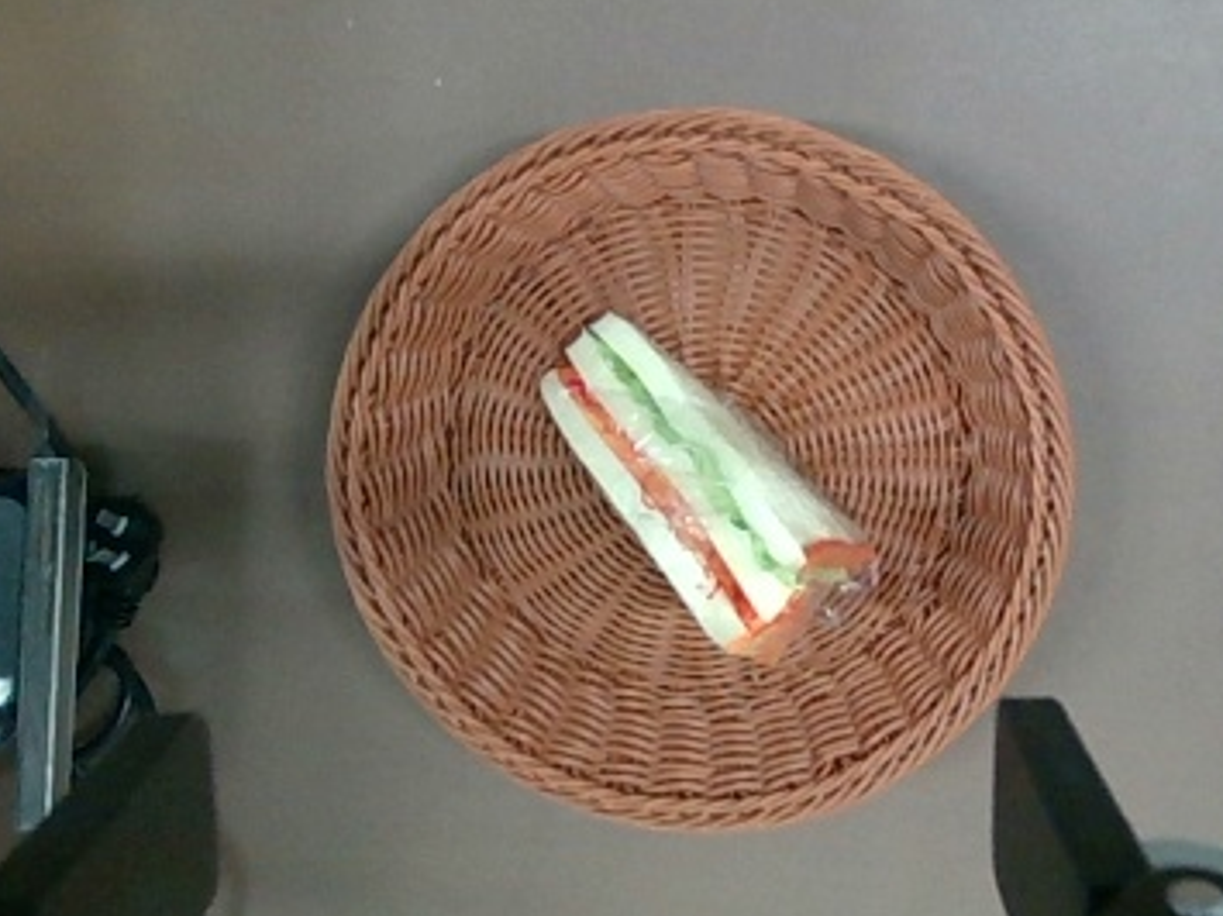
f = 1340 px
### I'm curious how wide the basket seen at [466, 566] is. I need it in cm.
Around 29.2 centimeters

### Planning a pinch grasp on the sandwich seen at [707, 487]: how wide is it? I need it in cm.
Around 6.3 centimeters

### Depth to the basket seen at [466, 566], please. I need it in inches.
Around 22.3 inches

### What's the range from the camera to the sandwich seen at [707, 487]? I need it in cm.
Around 48.4 centimeters

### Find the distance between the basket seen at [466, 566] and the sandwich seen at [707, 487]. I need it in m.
Around 0.144 meters

